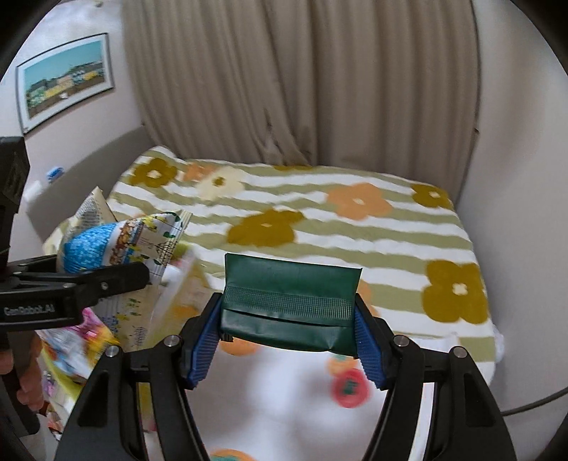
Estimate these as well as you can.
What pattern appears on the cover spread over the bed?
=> The cover has wavy green and white stripes with large flower shapes.
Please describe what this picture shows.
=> The picture shows a bedroom with a bed and drawn curtains, where a gripper in the foreground holds a dark green item and another gripper at the left holds a colourful packet above a container of packets.
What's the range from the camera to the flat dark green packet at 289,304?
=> 103 mm.
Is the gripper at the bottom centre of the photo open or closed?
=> The gripper is closed on an item, which keeps its two fingers apart.
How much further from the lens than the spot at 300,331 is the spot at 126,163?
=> 998 mm.
